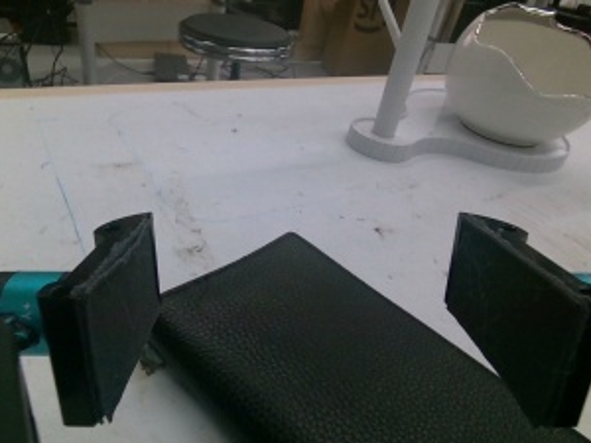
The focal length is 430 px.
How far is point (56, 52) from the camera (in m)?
2.16
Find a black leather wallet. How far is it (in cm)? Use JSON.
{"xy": [343, 390], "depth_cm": 15.5}
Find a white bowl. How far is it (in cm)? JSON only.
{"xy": [501, 79], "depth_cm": 34.9}
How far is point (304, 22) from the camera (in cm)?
275.5
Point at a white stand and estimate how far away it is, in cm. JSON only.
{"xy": [436, 134], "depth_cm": 38.6}
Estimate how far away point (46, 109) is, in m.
0.34
